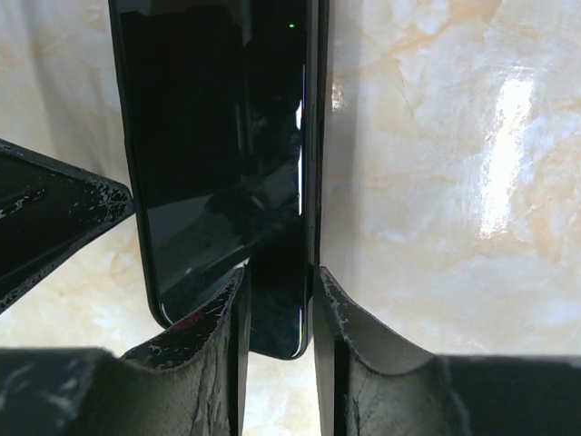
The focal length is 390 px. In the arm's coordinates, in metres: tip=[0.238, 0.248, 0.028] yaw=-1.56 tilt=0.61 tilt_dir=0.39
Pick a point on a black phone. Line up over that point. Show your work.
Black phone: pixel (211, 54)
Spot straight below the gripper: (287, 268)
Gap right in the image: about -0.026 m
Gap up in the image: about 0.077 m
Image right, in the arm's axes = (cos(yaw), sin(yaw)) = (cos(-1.56), sin(-1.56)) = (0.011, -1.000)
Image up, in the arm's axes = (-sin(yaw), cos(yaw)) = (1.000, 0.011)
Move = gap right * image right + gap up * image up = -0.026 * (0.011, -1.000) + 0.077 * (1.000, 0.011) = (0.077, 0.027) m
Target = tip + move = (0.238, 0.248) + (0.077, 0.027) = (0.315, 0.275) m
Length of the move = sqrt(0.077^2 + 0.027^2) = 0.082 m
Already lined up (within 0.02 m)? 0.082 >= 0.02, so no
